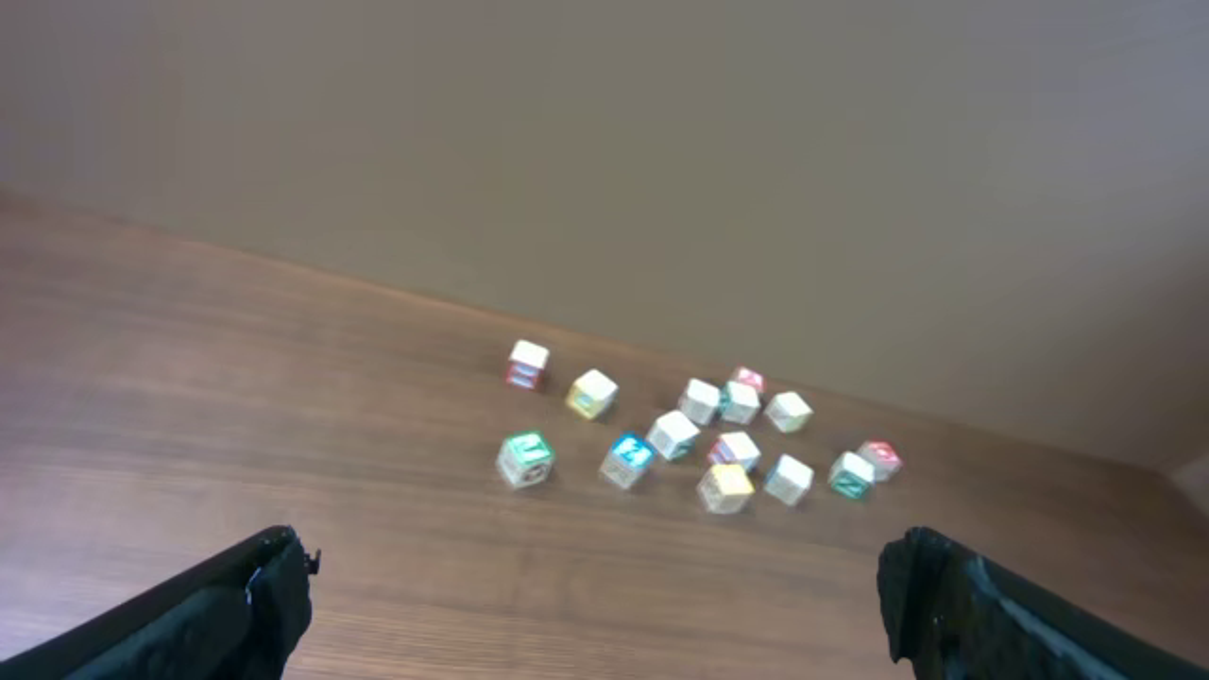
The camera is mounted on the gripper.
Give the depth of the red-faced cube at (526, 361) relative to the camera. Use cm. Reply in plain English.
The z-distance from the camera to the red-faced cube at (526, 361) is 56.2 cm.
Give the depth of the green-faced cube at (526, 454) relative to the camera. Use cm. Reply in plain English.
The z-distance from the camera to the green-faced cube at (526, 454) is 47.6 cm.
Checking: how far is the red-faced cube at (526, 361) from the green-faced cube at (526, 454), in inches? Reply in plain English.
The red-faced cube at (526, 361) and the green-faced cube at (526, 454) are 4.4 in apart.
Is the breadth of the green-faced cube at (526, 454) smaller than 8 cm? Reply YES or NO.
YES
